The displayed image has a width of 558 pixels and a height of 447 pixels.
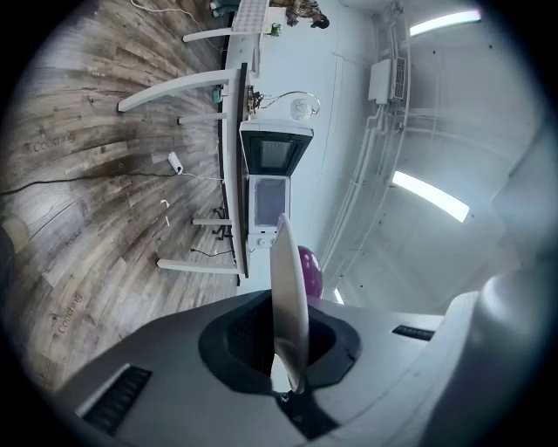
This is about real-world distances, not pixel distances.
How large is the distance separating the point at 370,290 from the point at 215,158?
15.442ft

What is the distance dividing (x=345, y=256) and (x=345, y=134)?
10.202 feet

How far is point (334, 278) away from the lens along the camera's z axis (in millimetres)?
3891

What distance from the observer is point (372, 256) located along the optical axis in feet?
9.776

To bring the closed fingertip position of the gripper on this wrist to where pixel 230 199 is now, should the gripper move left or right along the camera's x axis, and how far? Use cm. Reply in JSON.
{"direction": "left", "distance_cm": 25.0}

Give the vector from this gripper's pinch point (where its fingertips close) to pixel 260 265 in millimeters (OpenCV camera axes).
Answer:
(-537, 1161, 3379)

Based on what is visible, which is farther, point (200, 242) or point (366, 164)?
point (366, 164)

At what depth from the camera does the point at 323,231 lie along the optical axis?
3.585m

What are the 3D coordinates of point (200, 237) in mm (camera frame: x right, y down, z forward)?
(-1082, 224, 1651)

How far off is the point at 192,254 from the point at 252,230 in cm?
115.8

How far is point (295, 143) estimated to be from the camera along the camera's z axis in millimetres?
427

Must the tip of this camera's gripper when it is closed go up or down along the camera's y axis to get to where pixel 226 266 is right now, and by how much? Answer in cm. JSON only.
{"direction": "down", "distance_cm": 26.3}

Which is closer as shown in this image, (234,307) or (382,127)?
(234,307)

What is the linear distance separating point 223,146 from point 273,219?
7.362 ft

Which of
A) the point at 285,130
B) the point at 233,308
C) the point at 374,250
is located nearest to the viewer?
the point at 233,308

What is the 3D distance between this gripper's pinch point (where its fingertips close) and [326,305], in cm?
4.3

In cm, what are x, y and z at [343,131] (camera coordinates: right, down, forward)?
(131.9, -187.7, 226.5)

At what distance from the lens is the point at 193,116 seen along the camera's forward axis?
896mm

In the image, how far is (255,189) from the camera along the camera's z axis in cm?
71.8

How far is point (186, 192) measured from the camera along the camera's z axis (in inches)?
48.86

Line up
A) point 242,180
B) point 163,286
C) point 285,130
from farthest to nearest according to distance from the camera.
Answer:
point 163,286 → point 242,180 → point 285,130

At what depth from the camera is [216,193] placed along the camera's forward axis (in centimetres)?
225.9

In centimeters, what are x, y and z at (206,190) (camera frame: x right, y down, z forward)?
(-109.4, -46.2, 179.2)

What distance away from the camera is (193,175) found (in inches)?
53.63

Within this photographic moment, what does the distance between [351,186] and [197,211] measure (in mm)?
2892

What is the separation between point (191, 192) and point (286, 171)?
50.38 inches

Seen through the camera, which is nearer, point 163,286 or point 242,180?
point 242,180
